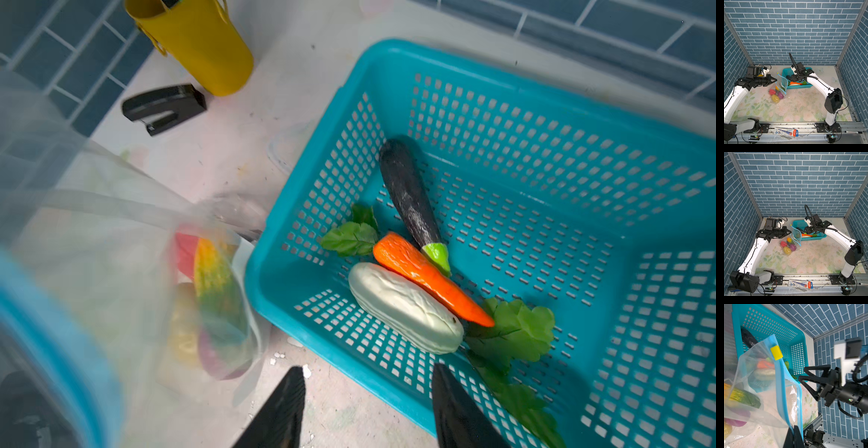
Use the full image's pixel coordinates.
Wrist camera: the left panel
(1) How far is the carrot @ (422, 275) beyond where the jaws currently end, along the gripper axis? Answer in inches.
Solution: 6.1 inches
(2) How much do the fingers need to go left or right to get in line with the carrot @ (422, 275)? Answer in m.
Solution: right: 0.064 metres
